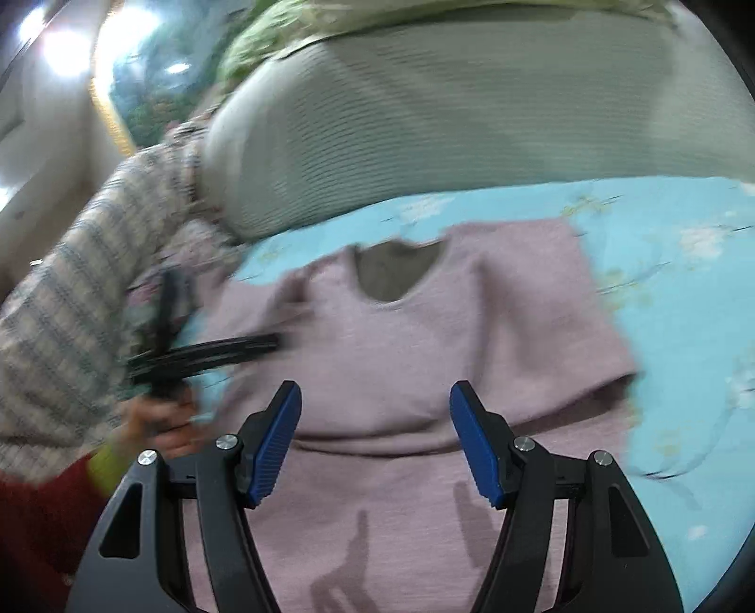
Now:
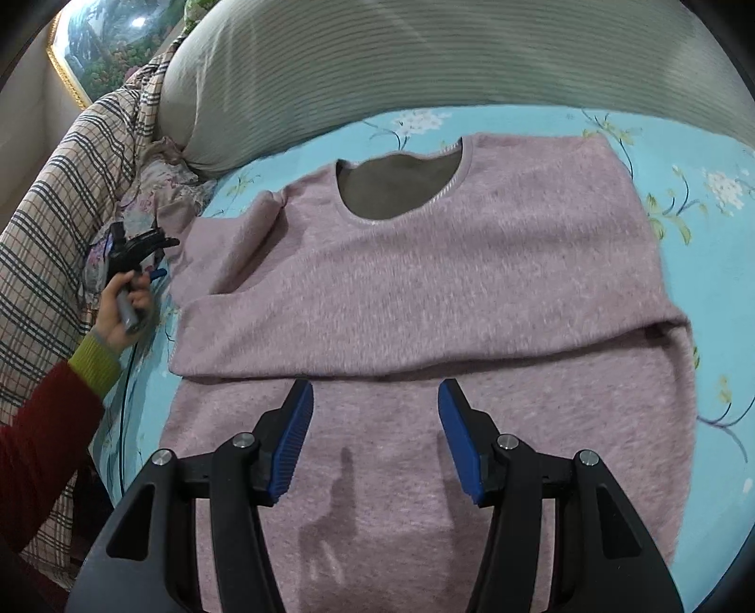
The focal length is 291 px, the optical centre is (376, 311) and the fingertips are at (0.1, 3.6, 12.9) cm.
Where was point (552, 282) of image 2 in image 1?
[527, 351]
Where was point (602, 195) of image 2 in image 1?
[568, 273]
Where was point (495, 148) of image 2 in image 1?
[478, 235]
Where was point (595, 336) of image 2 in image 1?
[565, 399]
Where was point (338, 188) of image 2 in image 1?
[353, 269]
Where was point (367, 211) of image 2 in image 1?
[375, 292]
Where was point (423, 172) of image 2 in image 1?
[418, 259]
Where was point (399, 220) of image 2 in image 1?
[400, 301]
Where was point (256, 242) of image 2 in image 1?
[284, 311]
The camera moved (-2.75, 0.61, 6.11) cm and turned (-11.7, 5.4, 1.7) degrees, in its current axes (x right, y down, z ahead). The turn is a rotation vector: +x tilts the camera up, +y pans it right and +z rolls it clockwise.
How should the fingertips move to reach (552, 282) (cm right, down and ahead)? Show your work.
Match in image 1: (527, 351)
Lens distortion: too large to triangulate
Depth by eye ≈ 16.5 cm
Right of the camera ≈ 11.6 cm
Down from the camera ≈ -2.0 cm
From the fingertips = (right, down, depth) - fingertips = (11.6, -2.0, 16.5) - (0.1, 3.6, 12.9) = (11.5, -5.6, 3.6) cm
If I closed now, would that point be between the fingertips? no
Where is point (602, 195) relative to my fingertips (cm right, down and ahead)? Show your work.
Match in image 1: (568, 273)
Lens distortion: too large to triangulate
Depth by eye ≈ 16.3 cm
Right of the camera ≈ 17.7 cm
Down from the camera ≈ -9.1 cm
From the fingertips = (right, down, depth) - fingertips = (17.7, -9.1, 16.3) - (0.1, 3.6, 12.9) = (17.6, -12.7, 3.4) cm
If I closed now, would that point be between the fingertips? no
